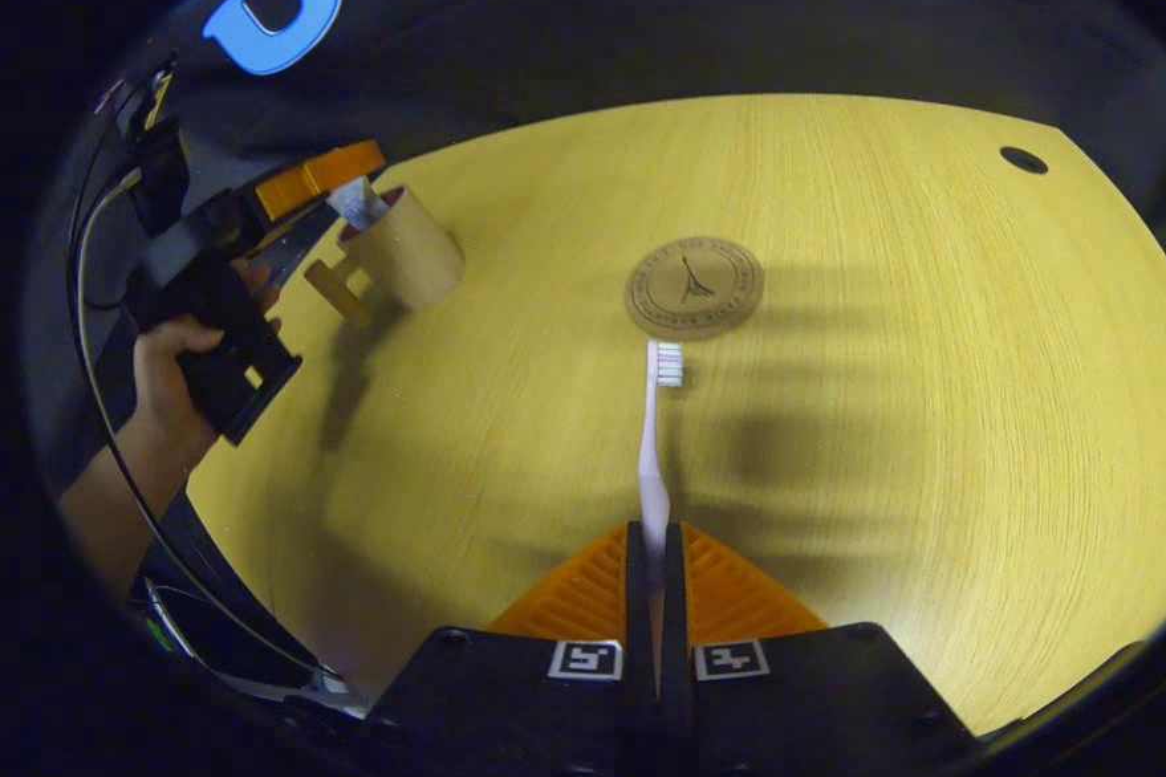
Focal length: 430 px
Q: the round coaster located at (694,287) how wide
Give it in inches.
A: 4.0 in
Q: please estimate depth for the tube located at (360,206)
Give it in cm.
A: 28.6 cm
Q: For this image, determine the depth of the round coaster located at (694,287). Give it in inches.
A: 11.5 in
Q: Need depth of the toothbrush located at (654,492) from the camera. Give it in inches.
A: 5.9 in
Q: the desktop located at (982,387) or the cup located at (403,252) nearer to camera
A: the desktop
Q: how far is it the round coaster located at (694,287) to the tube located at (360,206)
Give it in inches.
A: 11.4 in
